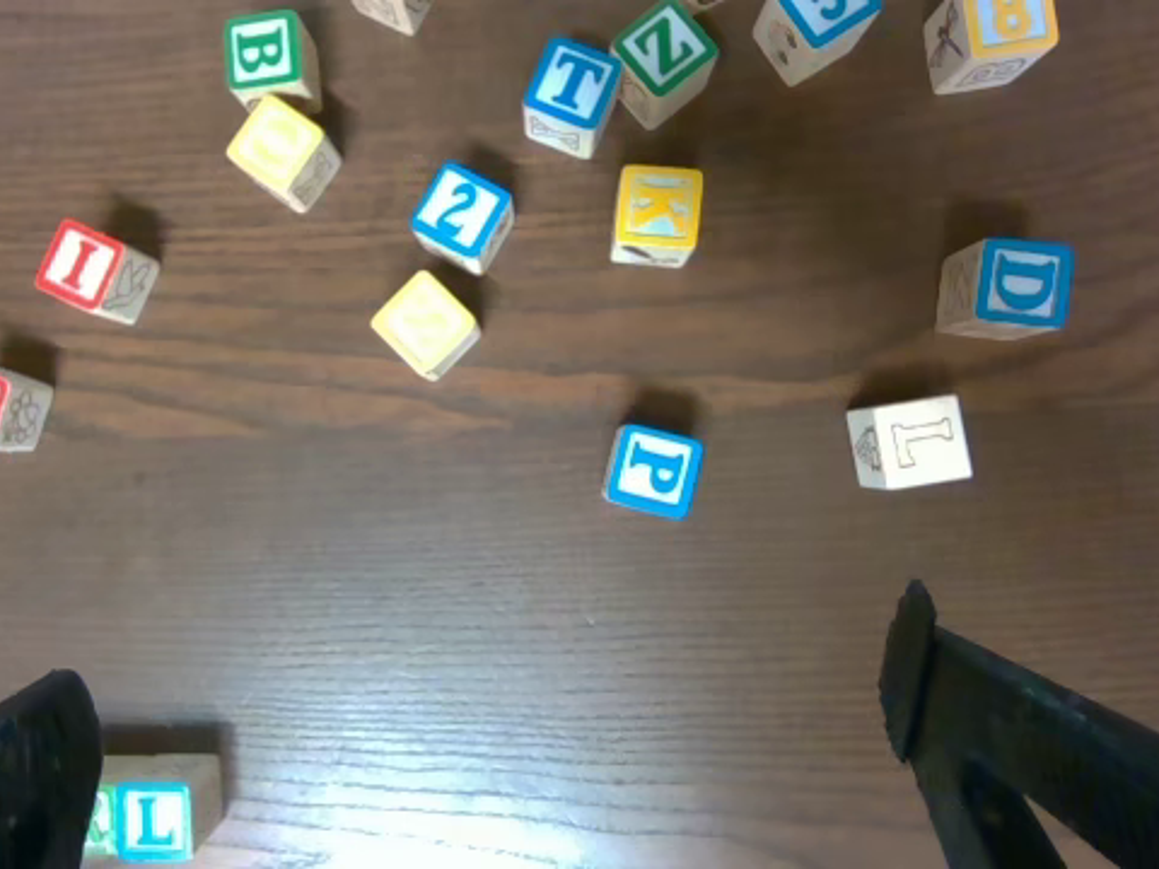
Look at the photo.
[request] Relative to the photo, should the yellow-topped cube at (283, 153) be pushed down or up so it arrives at the yellow-faced cube at (423, 324)?
[A] up
[B] down
[reply] B
[request] Quick one: the yellow-faced cube at (423, 324) wider than 50 mm?
[A] Yes
[B] No
[reply] B
[request] In terms of width, is the yellow-topped cube at (283, 153) smaller than 80 mm?
[A] Yes
[B] No
[reply] A
[request] Would the yellow-topped cube at (283, 153) have to shift to the right or to the left to be centred horizontally in the shot?
[A] left
[B] right
[reply] B
